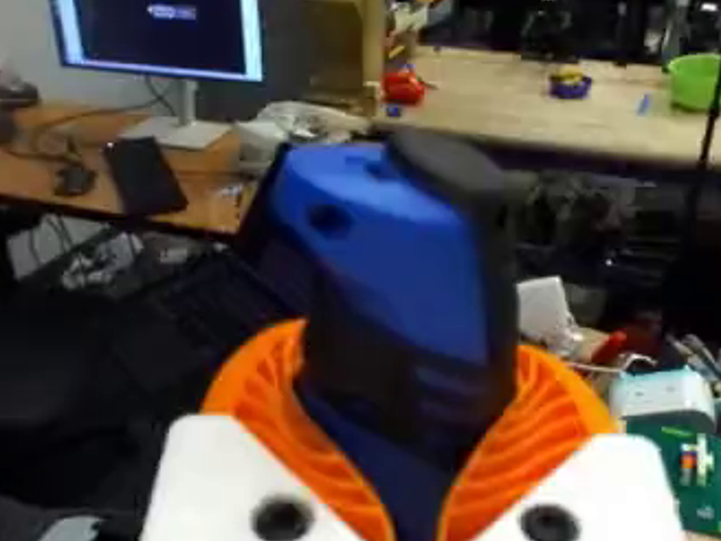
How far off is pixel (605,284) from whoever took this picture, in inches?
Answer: 106.7 in.
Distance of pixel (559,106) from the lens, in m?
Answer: 2.488 m.
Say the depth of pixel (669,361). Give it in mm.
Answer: 1157 mm.
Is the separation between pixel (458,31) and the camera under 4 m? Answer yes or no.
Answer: No.
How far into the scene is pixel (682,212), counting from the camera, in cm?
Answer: 297.9 cm.
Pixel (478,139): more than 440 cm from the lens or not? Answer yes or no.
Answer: No.
